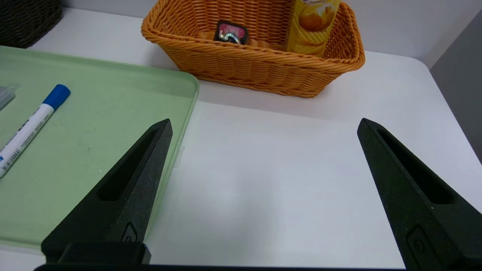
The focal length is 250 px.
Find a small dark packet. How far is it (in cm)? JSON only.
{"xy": [231, 32], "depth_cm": 31.9}
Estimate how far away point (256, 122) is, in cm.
34.3
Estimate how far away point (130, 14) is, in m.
0.49
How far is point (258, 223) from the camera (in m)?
0.26
